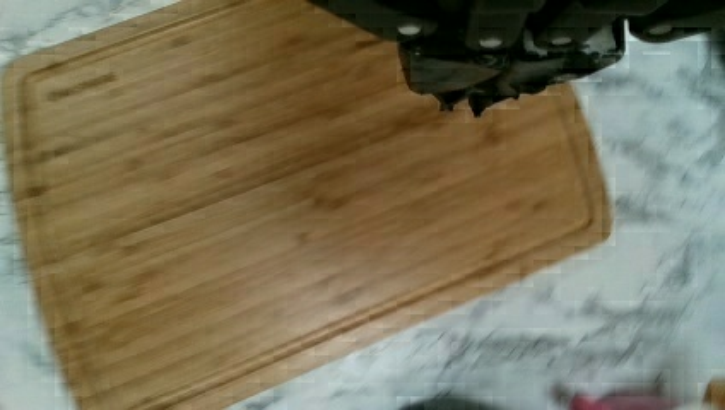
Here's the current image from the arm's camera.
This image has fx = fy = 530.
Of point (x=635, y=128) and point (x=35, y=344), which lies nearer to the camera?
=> point (x=35, y=344)
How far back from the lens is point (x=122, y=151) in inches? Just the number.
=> 15.3
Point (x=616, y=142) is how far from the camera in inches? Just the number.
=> 17.2
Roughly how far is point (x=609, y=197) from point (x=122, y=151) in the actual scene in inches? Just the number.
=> 14.9
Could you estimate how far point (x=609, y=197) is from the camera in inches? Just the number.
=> 16.7
